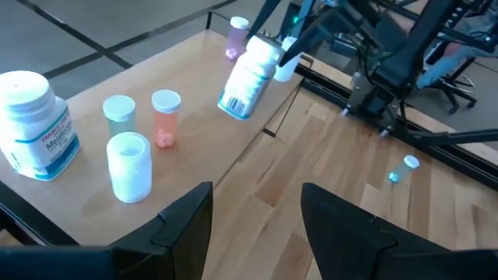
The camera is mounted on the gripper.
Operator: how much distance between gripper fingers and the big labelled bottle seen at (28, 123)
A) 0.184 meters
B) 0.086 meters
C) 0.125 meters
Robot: A
